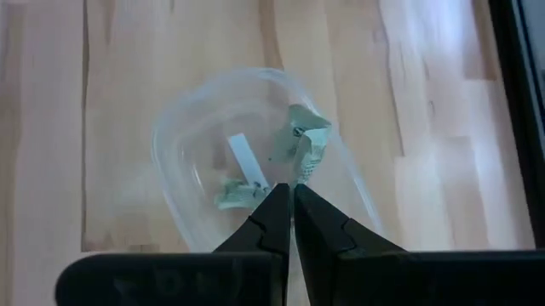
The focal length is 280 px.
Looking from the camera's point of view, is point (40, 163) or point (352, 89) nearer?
point (40, 163)

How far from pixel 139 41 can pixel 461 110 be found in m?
0.270

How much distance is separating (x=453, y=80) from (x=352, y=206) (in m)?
0.156

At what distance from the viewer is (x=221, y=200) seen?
18.2 cm

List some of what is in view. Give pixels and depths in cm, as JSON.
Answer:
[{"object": "small green scrap", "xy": [234, 195], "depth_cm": 18.0}, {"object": "pale strip", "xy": [247, 161], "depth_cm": 19.2}]

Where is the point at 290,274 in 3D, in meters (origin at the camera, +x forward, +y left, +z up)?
(0.185, -0.013, -0.082)

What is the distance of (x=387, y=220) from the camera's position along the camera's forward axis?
0.212 metres

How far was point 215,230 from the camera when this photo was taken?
0.589 ft

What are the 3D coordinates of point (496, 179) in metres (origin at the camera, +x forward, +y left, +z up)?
(0.245, -0.201, -0.025)

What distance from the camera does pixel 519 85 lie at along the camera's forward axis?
0.845 ft

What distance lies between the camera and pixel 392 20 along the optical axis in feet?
0.800

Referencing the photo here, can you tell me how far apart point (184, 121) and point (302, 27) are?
0.119m

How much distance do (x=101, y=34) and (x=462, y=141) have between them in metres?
0.295

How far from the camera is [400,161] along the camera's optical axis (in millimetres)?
223

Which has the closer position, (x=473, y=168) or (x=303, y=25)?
(x=303, y=25)

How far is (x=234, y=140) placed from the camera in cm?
19.2

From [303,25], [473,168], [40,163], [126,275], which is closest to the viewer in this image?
[126,275]

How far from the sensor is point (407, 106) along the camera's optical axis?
0.233 metres
